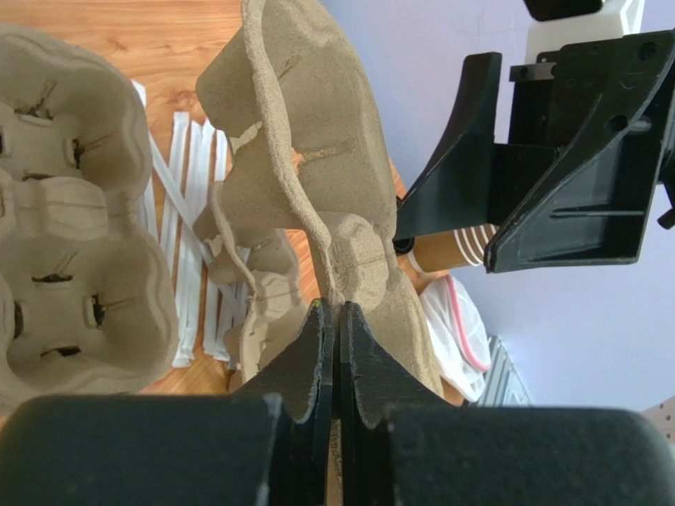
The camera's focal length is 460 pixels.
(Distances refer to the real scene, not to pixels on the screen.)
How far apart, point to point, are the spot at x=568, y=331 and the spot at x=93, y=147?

83.2 cm

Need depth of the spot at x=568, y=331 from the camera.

84.4 cm

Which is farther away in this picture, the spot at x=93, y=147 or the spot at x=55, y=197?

The spot at x=93, y=147

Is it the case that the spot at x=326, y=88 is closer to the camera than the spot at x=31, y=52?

Yep

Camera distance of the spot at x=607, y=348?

82.5 cm

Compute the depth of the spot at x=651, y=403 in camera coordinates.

83.0 cm

